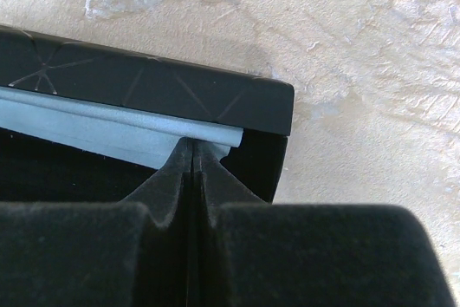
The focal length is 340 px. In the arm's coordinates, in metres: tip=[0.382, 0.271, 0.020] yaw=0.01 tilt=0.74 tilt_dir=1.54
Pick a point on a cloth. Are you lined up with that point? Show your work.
Cloth: at (68, 120)
Going straight down, the gripper lands at: (192, 141)
Offset right in the image ≈ -0.054 m
Offset up in the image ≈ 0.012 m
Image right, in the arm's axes = (cos(yaw), sin(yaw)) = (cos(0.01), sin(0.01)) = (1.000, 0.010)
Image up, in the arm's axes = (-sin(yaw), cos(yaw)) = (-0.010, 1.000)
Move = offset right × image right + offset up × image up = -0.054 × (1.000, 0.010) + 0.012 × (-0.010, 1.000) = (-0.054, 0.011) m
Target = tip + move = (0.382, 0.271) + (-0.054, 0.011) = (0.328, 0.282) m
Length of the move = √((-0.054)² + 0.011²) = 0.055 m
Lined up (within 0.02 m)? 0.055 ≥ 0.02, so no
